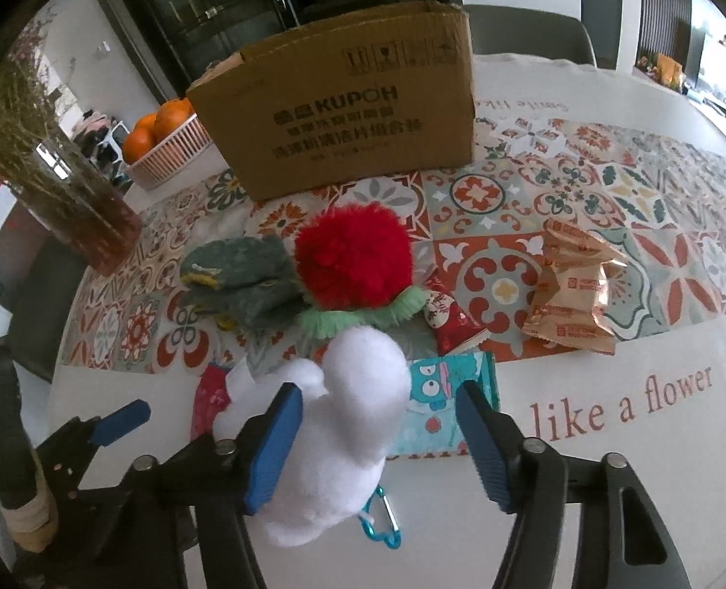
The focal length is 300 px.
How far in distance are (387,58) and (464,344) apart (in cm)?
20.6

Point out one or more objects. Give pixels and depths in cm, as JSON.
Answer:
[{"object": "small red packet", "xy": [447, 319], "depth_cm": 17.5}, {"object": "white plush toy", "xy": [344, 431], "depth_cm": 11.2}, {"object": "teal cartoon packet", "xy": [442, 402], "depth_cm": 14.4}, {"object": "cardboard box", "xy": [344, 114], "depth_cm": 21.4}]

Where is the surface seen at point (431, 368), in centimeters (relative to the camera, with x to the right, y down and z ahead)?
(3.6, 3.9, 15.4)

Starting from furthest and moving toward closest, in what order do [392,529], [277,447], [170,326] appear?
[170,326] → [392,529] → [277,447]

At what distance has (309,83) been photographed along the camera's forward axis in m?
0.188

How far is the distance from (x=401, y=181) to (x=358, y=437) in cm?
23.3

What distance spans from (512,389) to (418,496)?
0.086 m

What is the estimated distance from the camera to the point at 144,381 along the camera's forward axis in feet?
0.781

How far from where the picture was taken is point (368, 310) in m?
0.171

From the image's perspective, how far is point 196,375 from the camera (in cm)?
22.4

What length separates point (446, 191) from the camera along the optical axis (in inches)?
9.87

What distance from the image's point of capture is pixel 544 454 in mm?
62

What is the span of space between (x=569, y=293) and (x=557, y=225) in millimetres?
51

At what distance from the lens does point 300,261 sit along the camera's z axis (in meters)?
0.183

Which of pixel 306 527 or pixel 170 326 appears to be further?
pixel 170 326

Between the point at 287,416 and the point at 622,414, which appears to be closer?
the point at 287,416

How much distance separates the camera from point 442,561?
11.9cm

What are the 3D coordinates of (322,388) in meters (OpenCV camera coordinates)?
(-0.022, 0.049, 0.153)
